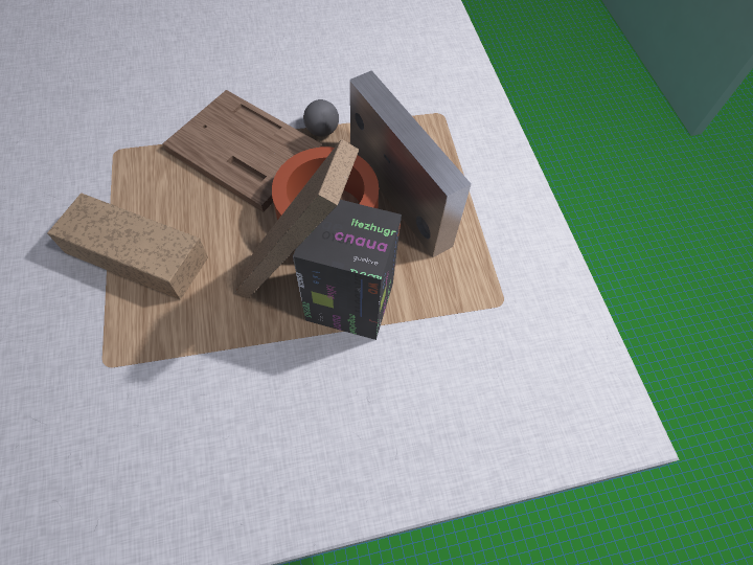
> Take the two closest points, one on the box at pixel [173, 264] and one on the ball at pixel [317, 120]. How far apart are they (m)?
0.182 m
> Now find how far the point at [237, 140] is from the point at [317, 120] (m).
0.091 m
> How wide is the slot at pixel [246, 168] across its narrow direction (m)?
0.010 m
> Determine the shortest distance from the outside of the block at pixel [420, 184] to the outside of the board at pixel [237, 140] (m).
0.031 m
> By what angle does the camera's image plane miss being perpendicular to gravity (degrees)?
28°
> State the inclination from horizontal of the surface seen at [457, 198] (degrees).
90°
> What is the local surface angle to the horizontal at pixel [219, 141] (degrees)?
0°
